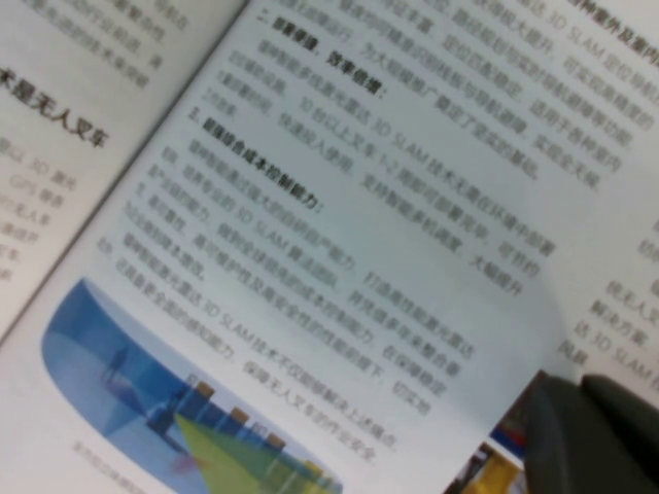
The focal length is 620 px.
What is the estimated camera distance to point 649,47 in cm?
12.5

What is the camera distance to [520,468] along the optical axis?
0.397ft

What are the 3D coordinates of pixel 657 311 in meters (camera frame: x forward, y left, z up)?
(0.121, -0.063, -0.010)

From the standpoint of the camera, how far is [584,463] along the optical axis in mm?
87

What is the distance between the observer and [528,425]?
4.72 inches

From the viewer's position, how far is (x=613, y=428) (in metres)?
0.098

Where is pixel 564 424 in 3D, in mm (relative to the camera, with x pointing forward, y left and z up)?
(98, -37, -25)

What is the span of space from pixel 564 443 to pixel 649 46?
82mm

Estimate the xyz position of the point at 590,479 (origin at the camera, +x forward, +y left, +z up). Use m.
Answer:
(0.083, -0.035, -0.029)

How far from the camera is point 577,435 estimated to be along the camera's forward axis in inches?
3.71

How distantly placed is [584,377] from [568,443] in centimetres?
2.9

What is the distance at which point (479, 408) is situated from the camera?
122 millimetres

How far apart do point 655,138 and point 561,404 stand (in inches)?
2.26

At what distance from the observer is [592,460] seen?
8.7 centimetres

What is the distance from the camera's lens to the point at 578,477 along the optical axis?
3.33 inches
